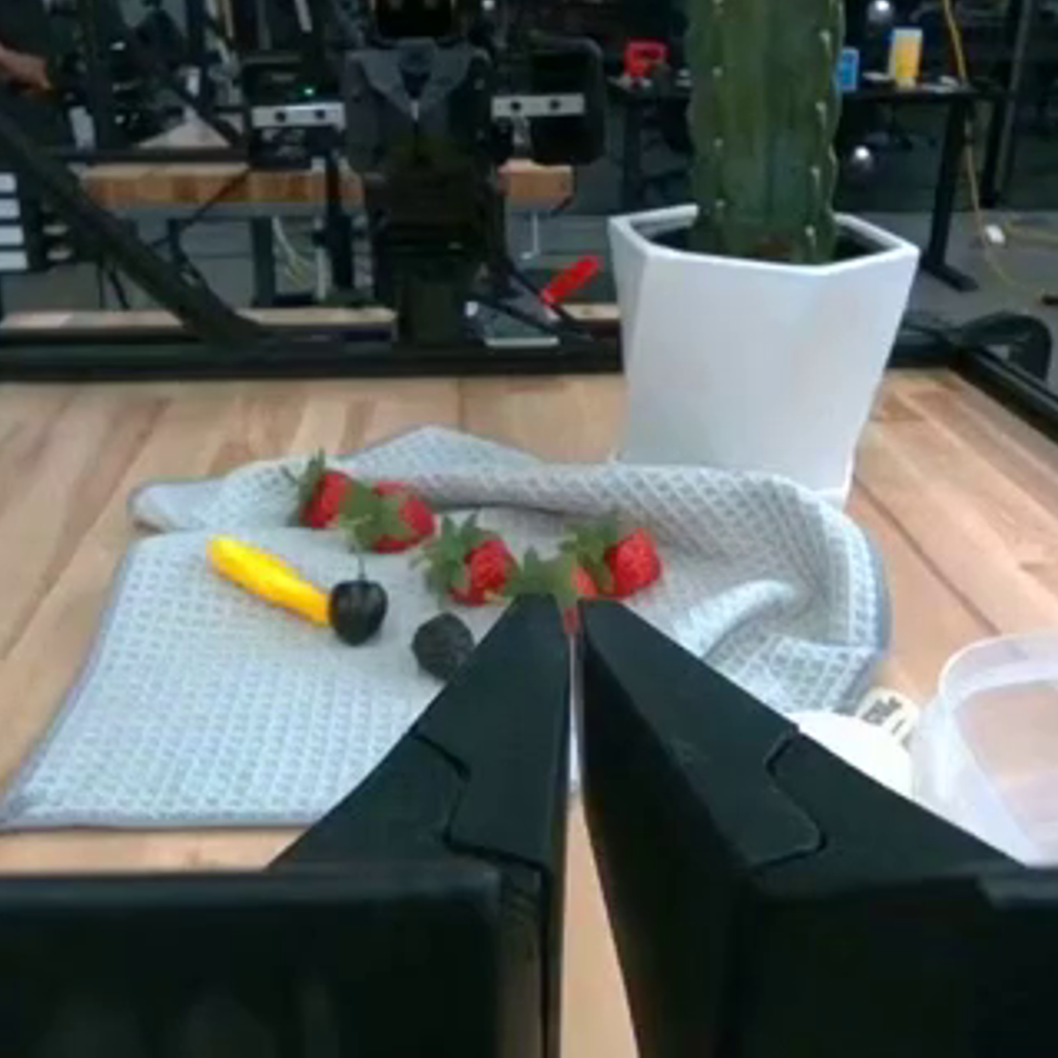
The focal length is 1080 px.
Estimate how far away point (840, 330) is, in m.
0.468
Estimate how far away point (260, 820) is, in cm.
33.7
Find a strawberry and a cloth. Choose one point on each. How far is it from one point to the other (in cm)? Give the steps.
Strawberry: at (465, 558), depth ~ 45.5 cm
Cloth: at (237, 714), depth ~ 38.8 cm
Difference across the image ~ 9.5 cm
Depth difference = 45.5 - 38.8 = 6.7 cm
Distance = sqrt(difference across the image**2 + depth difference**2) = sqrt(9.5**2 + 6.7**2) = 11.6 cm
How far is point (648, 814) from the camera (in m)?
0.075
